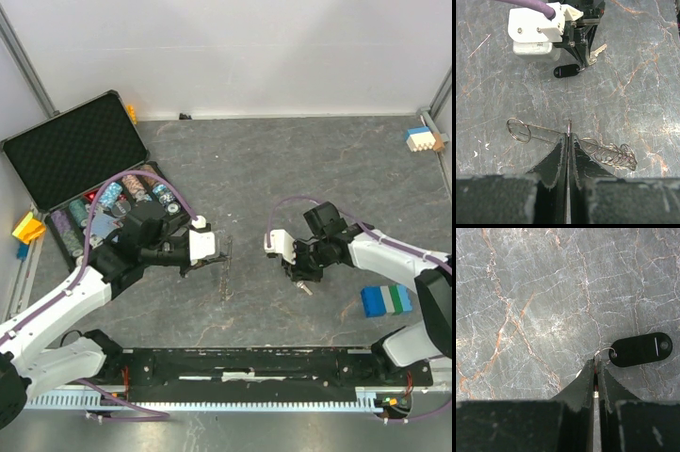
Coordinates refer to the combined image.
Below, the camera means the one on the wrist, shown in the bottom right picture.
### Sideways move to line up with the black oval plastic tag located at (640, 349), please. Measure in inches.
1.3 in right.

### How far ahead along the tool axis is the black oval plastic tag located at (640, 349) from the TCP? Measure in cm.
Roughly 1.1 cm.

